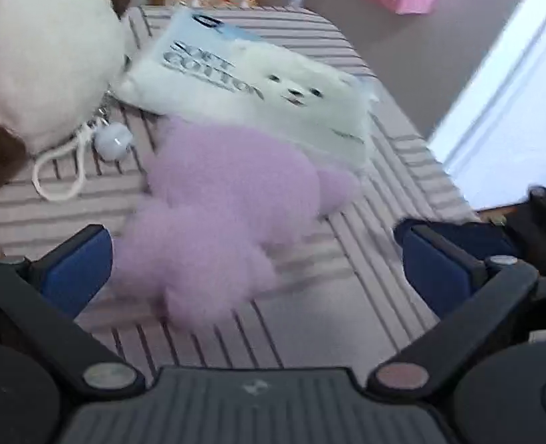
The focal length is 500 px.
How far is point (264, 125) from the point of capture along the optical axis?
244 mm

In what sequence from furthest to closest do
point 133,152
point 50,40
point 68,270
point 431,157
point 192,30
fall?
point 431,157
point 192,30
point 133,152
point 50,40
point 68,270

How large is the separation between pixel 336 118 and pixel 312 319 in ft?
0.368

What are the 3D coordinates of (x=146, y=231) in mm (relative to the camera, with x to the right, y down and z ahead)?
(-47, 4, 181)

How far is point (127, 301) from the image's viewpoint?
0.643 feet

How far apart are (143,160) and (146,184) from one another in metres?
0.015

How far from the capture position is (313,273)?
9.20 inches

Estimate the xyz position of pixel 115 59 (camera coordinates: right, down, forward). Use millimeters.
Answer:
(-71, -71, 207)

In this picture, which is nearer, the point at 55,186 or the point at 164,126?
the point at 55,186

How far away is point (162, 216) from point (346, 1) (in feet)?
3.117

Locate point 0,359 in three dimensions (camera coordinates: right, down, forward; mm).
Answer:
(-37, 21, 60)

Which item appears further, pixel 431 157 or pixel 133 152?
pixel 431 157

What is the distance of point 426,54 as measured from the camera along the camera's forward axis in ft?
2.759

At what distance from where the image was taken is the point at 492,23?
0.702 metres

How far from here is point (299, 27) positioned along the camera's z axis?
1.150 feet

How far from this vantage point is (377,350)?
22.0cm

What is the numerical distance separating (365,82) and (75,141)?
0.611ft

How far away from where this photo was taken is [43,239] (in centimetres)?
19.6

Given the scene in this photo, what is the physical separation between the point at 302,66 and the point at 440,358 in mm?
250

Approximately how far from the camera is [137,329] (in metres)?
0.191

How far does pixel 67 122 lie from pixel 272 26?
192 mm

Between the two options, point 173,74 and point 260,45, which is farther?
point 260,45

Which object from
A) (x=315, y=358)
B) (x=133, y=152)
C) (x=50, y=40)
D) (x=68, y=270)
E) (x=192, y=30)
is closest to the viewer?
(x=68, y=270)
